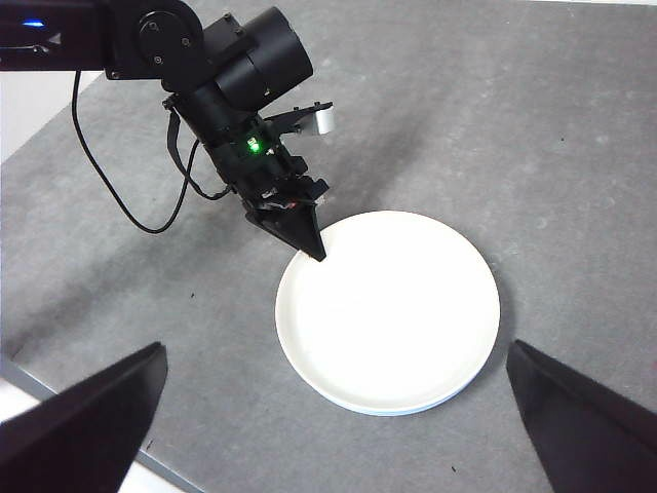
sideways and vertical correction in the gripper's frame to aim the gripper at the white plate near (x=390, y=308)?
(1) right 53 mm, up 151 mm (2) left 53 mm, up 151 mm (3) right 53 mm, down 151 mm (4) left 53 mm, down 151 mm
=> (3)
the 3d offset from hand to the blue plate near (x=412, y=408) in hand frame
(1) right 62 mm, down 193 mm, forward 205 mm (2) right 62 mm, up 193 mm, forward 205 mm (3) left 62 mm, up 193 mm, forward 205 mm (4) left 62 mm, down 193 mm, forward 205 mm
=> (1)
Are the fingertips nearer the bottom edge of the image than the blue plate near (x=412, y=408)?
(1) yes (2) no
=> (2)
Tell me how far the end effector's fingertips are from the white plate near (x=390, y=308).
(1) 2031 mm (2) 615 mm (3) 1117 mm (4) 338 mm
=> (4)
